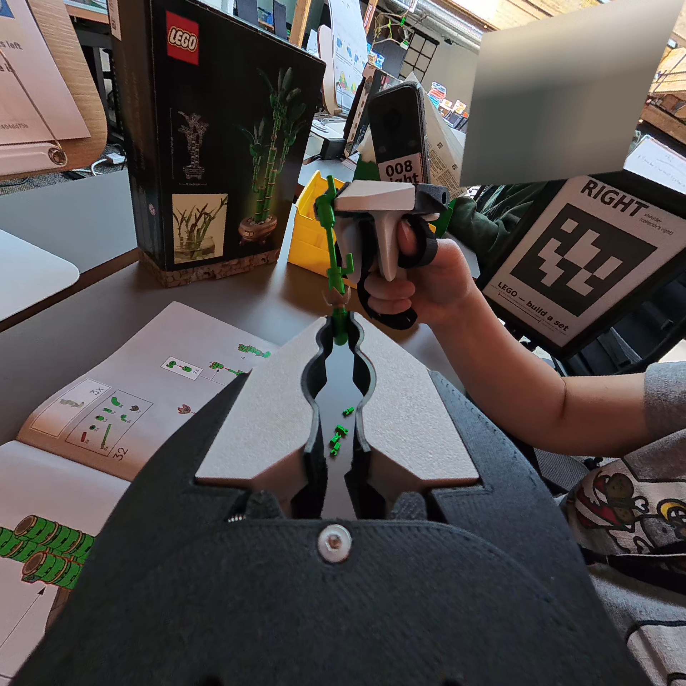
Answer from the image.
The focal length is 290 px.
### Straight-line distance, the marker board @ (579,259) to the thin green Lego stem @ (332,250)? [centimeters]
59 centimeters

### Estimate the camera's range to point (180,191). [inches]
12 inches

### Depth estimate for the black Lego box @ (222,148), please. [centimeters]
30 centimeters

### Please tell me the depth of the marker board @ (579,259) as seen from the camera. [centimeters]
53 centimeters

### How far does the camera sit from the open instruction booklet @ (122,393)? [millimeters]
258 millimeters

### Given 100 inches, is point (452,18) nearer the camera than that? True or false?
False

